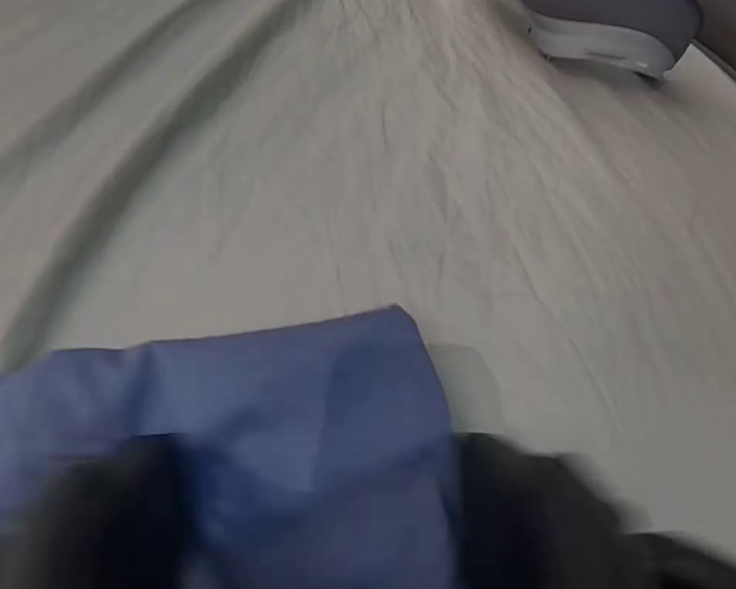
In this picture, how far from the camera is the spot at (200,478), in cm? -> 10.4
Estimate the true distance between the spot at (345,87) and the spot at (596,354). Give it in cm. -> 16.5
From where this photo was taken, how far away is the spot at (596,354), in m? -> 0.129
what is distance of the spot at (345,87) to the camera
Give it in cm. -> 20.3
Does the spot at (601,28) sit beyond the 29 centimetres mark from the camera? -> No.
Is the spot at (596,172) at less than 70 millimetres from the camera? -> No.
